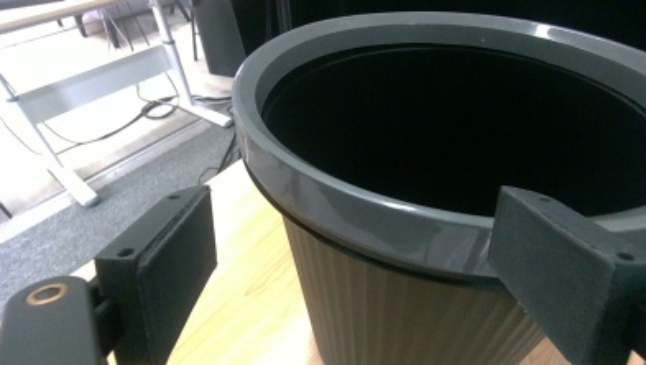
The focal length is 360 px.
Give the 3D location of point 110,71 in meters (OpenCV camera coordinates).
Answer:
(-1.022, -0.535, 1.710)

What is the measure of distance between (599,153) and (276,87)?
227 mm

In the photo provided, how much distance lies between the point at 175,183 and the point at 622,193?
1613 millimetres

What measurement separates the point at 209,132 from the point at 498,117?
1.78 metres

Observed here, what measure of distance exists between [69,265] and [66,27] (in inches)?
118.59

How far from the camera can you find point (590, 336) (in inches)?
2.65

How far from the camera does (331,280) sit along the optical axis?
19.3 centimetres

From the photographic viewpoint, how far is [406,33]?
0.30 m

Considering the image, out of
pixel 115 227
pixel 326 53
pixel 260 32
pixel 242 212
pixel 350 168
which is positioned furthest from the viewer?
pixel 260 32

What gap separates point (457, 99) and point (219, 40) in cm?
195.1

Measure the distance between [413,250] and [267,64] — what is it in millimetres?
161

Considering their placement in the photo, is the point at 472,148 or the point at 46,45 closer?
the point at 472,148

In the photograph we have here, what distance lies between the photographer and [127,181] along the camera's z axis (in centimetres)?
161.9

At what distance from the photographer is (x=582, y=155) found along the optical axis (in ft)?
0.84

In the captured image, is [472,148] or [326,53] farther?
[472,148]

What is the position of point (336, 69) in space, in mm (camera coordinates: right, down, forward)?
(11, -92, 295)

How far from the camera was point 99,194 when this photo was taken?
61.49 inches

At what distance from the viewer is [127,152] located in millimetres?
1804

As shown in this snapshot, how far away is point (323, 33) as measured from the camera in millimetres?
275

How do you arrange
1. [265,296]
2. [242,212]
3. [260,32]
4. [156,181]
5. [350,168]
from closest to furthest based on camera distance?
[350,168] → [265,296] → [242,212] → [156,181] → [260,32]

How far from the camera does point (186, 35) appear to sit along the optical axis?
122.12 inches

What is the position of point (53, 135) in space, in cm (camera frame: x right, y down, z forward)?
(-147.8, -25.7, 193.4)

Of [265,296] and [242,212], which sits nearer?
[265,296]
